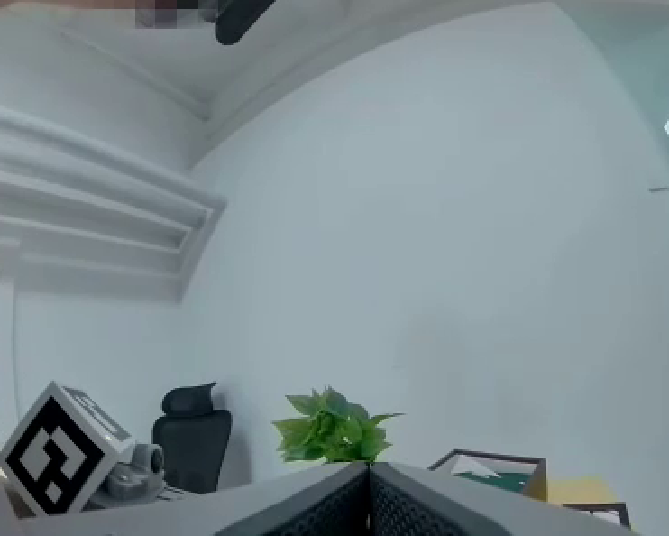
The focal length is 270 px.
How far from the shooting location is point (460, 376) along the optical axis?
0.75 metres

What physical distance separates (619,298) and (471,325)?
480 millimetres

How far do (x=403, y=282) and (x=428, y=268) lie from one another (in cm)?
10.0

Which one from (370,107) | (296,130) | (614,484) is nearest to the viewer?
(614,484)

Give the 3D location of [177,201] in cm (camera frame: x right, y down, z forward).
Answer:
(-88.3, -40.1, 150.4)

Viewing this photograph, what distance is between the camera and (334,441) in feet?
1.58

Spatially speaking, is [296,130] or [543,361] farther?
[296,130]

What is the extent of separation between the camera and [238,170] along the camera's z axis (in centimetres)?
154.3

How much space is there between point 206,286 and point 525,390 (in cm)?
157.9

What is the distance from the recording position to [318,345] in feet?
3.42

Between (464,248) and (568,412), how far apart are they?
0.62 metres

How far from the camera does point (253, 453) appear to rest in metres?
1.12

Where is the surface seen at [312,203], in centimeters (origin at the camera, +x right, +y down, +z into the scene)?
(-9.4, -28.0, 120.4)

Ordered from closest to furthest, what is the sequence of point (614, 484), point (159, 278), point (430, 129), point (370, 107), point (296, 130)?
point (614, 484) < point (430, 129) < point (370, 107) < point (296, 130) < point (159, 278)

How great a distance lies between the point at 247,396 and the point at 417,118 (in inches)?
55.98

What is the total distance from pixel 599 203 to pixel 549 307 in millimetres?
392

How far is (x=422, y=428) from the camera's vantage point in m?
0.76

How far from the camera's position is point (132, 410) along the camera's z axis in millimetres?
1148

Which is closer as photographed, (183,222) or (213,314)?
(213,314)

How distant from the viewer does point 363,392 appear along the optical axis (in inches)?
35.61

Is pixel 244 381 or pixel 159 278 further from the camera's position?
pixel 159 278

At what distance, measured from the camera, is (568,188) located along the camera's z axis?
69.9 cm

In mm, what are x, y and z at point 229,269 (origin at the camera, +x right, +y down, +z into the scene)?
(-539, -3, 1409)
